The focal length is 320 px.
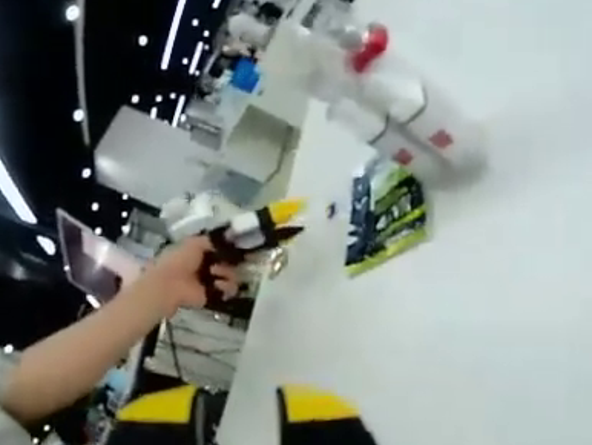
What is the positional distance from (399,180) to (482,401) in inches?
8.91

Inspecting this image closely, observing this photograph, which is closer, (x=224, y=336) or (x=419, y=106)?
(x=419, y=106)

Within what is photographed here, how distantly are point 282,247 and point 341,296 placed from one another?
0.777 feet

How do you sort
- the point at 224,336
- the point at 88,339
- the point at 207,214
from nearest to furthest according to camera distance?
the point at 88,339 → the point at 207,214 → the point at 224,336

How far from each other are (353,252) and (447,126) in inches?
7.19

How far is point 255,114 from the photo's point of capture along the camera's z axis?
3.731m

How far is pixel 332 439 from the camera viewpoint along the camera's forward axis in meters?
0.076

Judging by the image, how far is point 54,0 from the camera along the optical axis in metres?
1.772

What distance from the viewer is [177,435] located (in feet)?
0.225

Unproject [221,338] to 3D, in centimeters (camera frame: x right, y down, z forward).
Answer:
(-42.9, 68.8, 178.1)

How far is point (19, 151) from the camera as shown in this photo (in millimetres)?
2435

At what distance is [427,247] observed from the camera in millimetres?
258

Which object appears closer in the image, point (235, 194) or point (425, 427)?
point (425, 427)

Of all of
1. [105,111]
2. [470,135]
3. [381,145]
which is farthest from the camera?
[105,111]

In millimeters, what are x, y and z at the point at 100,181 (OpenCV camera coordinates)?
(-3040, -701, 4367)

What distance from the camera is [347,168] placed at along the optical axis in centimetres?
46.4

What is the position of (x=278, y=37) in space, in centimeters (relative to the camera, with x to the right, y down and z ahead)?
(-0.8, -14.4, 22.0)

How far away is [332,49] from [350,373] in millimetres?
271

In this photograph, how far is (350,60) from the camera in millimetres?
215

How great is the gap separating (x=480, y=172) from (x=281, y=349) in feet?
1.055

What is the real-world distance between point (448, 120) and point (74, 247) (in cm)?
72.1

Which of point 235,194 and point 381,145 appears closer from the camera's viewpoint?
point 381,145

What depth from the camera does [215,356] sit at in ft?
5.680
